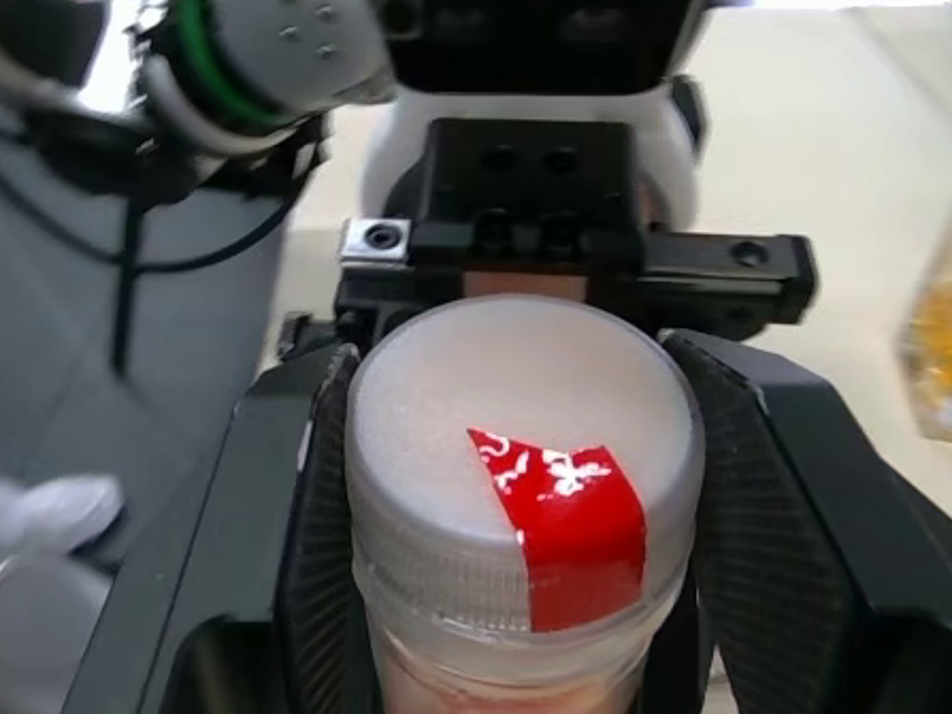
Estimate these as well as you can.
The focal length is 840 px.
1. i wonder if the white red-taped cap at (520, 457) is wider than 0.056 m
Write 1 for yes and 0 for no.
0
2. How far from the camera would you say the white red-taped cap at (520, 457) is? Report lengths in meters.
0.079 m
